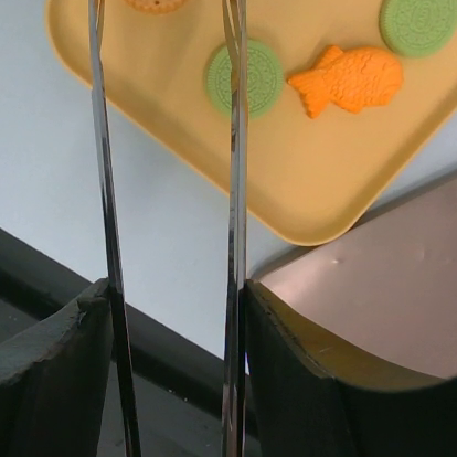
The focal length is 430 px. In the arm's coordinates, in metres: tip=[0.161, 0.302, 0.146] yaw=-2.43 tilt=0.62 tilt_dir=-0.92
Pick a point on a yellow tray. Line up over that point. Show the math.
Yellow tray: pixel (317, 171)
Going straight down, the gripper lands at: (171, 209)
Offset right in the image ≈ 0.093 m
Offset up in the image ≈ 0.023 m
Image right, in the arm's axes = (cos(yaw), sin(yaw)) = (cos(-2.43), sin(-2.43)) = (-0.757, -0.653)
Image up, in the arm's axes = (-sin(yaw), cos(yaw)) = (0.653, -0.757)
Move = offset right × image right + offset up × image up = 0.093 × (-0.757, -0.653) + 0.023 × (0.653, -0.757) = (-0.055, -0.078) m
New position = tip + move = (0.161, 0.302) + (-0.055, -0.078) = (0.106, 0.224) m
Length of the move = √((-0.055)² + (-0.078)²) = 0.095 m
Lined up already (within 0.02 m)? 0.095 ≥ 0.02, so no
